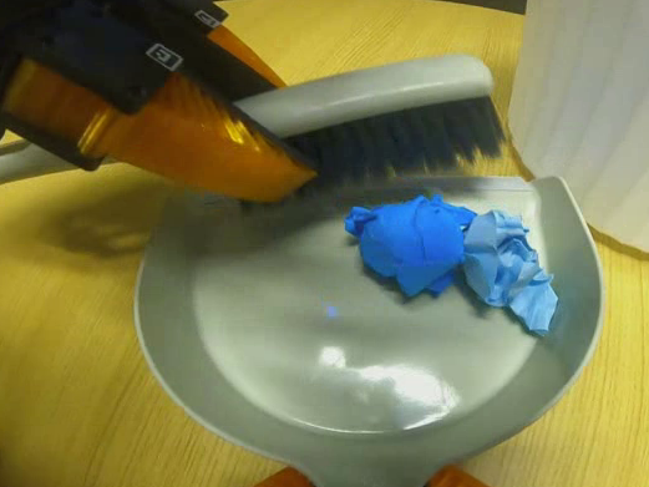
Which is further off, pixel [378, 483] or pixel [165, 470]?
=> Pixel [165, 470].
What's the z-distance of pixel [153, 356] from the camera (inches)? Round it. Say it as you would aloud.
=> Five inches.
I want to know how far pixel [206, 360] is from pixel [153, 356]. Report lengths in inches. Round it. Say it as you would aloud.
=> One inch.
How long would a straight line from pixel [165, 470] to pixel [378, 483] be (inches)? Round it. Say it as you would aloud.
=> Four inches.
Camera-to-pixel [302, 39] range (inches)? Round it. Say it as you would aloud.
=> Fifteen inches.
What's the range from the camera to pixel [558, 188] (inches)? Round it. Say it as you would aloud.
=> Seven inches.
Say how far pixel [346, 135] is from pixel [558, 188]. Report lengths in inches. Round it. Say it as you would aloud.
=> Four inches.
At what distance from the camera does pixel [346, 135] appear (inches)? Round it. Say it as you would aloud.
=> Seven inches.
